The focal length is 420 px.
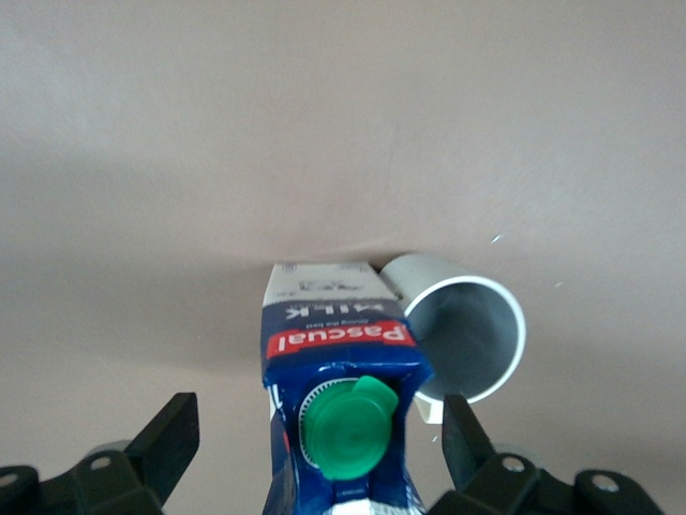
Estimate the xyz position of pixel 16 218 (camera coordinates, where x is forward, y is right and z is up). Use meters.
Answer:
(0.292, -0.234, 0.031)

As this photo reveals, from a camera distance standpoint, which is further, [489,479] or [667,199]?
[667,199]

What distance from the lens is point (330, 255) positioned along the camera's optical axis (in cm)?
32.2

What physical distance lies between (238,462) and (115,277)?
7.20 inches

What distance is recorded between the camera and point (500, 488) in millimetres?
94

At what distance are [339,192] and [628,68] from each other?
243 millimetres

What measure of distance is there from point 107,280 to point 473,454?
290mm

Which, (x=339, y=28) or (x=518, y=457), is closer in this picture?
(x=518, y=457)

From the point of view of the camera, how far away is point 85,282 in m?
0.306

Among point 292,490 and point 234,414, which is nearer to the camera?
point 292,490

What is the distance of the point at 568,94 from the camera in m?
0.316

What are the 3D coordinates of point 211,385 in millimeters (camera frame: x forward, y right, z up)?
(333, -108, -99)

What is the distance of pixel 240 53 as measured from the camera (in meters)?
0.286

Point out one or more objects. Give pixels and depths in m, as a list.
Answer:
- milk [333, 377]: 0.160 m
- cup [463, 334]: 0.301 m

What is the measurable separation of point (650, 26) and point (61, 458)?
0.569 metres

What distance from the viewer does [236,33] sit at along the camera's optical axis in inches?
11.14

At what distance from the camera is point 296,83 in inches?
11.55

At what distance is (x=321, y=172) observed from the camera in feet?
1.010
